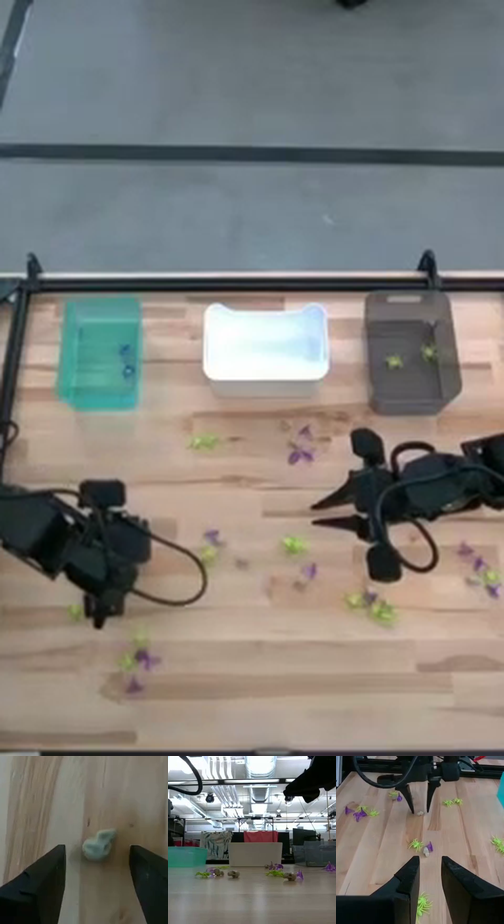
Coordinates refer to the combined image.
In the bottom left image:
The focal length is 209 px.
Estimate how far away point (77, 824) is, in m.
0.11
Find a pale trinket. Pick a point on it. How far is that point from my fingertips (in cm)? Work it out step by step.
Where the fingertips would meet: pixel (99, 854), depth ≈ 11.0 cm
Pale trinket: pixel (99, 844), depth ≈ 10.9 cm
Forward = object depth − fingertip depth = 10.9 − 11.0 = -0.1 cm
Right of the fingertips ≈ 0.0 cm
Down from the fingertips ≈ -0.6 cm
Total distance = √(forward² + right² + down²) = √((-0.1)² + 0.0² + (-0.6)²) = 0.6 cm
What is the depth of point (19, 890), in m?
0.06
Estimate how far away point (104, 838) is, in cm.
10.9
